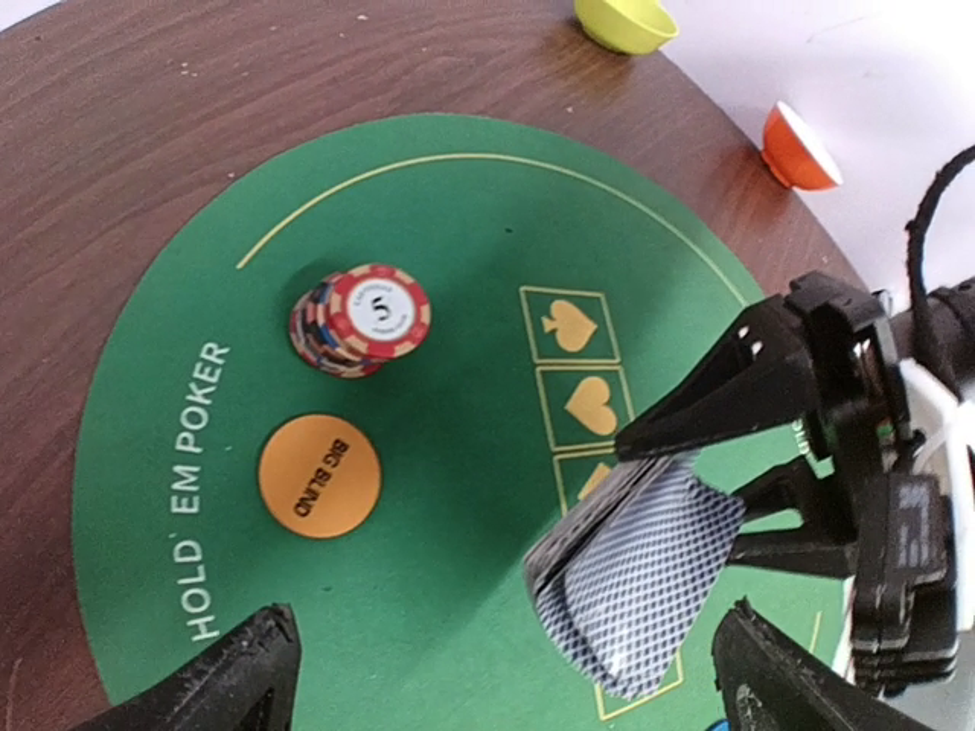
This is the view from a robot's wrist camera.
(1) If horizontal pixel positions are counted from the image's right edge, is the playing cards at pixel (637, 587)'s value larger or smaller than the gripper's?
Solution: smaller
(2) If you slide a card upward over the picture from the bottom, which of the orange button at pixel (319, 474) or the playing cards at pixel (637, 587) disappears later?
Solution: the orange button
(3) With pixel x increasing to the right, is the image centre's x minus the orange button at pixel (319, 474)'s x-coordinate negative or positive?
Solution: positive
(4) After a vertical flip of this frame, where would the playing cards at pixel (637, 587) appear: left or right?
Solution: right
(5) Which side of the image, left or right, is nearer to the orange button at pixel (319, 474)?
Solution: left
